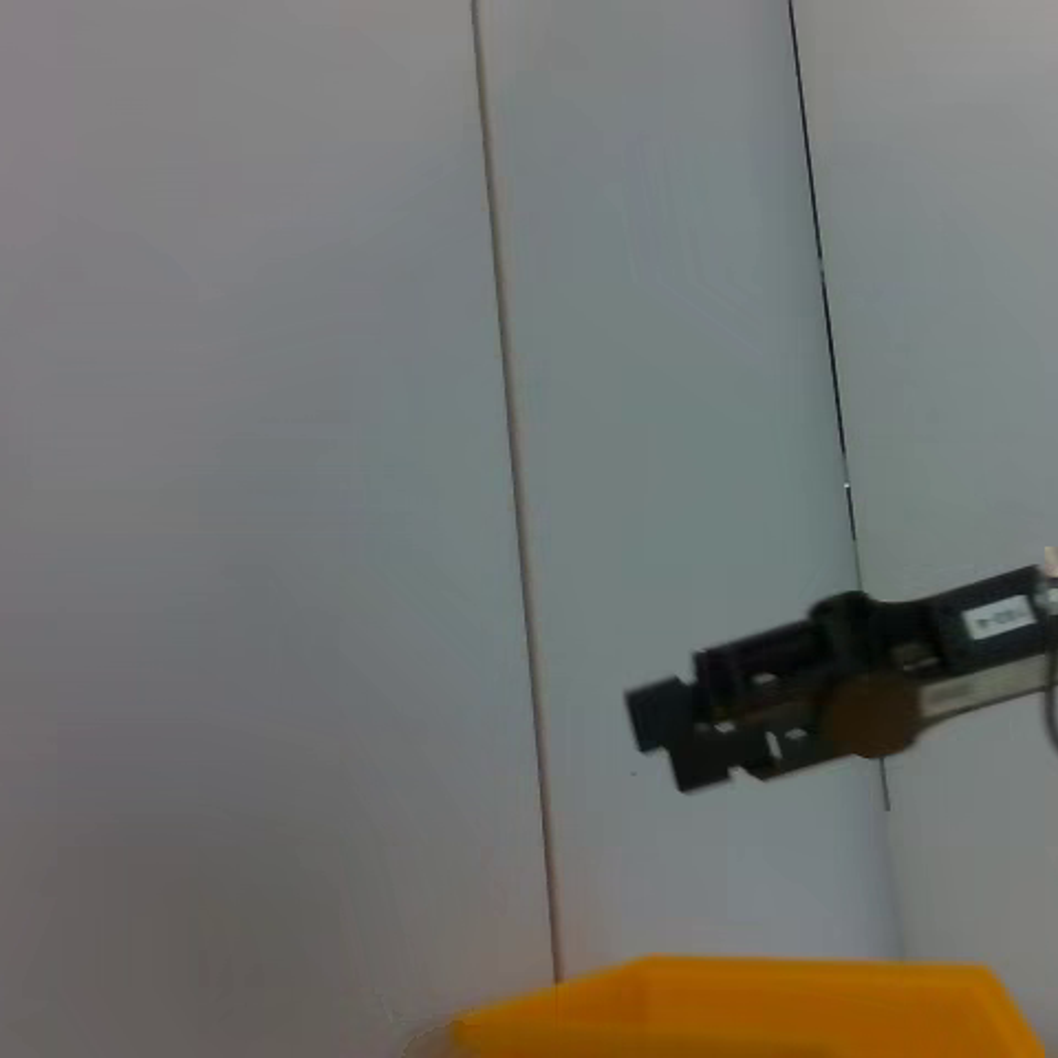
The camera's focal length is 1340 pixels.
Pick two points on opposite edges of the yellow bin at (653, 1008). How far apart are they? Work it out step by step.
Physical size ≈ 21.9 cm
Edge pixels: (497, 1007), (1015, 1007)
Size in pixels = 1015 − 497 = 518 px
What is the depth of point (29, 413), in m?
0.471
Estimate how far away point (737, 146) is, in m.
0.961
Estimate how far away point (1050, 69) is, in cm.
93.4
